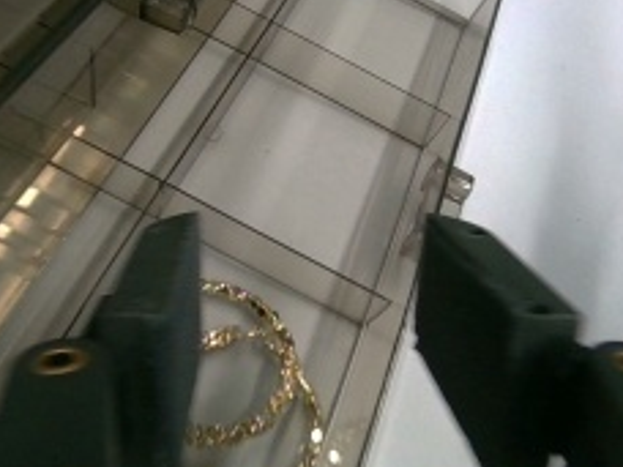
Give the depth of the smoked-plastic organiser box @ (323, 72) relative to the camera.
About 20.7 cm
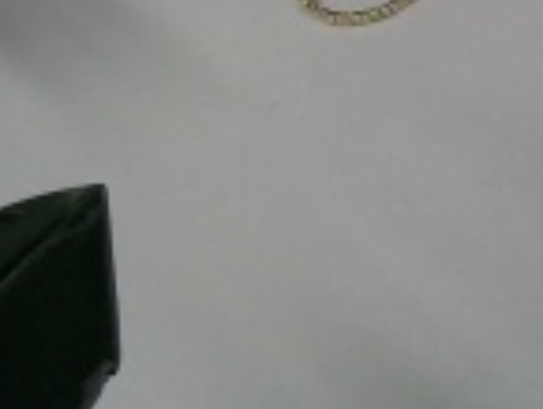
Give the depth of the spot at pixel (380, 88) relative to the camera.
About 22.1 cm
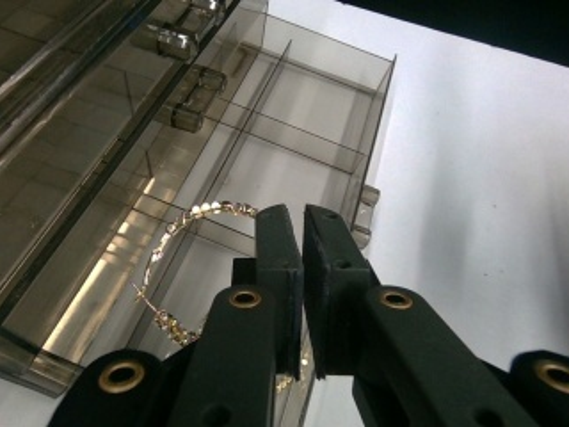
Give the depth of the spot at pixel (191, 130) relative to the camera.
About 15.2 cm
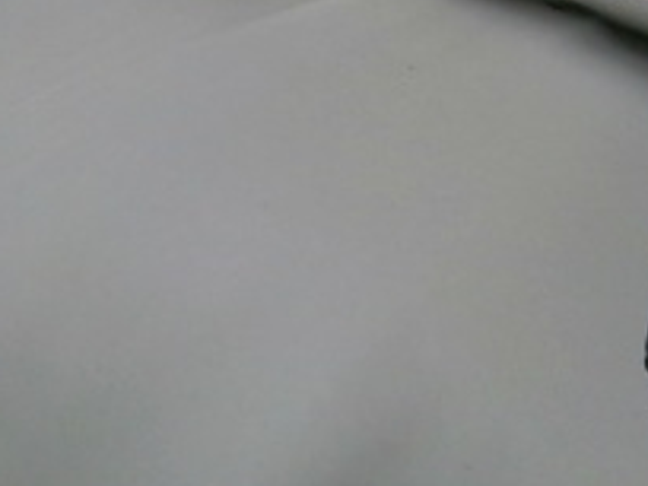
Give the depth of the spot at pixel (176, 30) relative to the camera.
About 30.8 cm
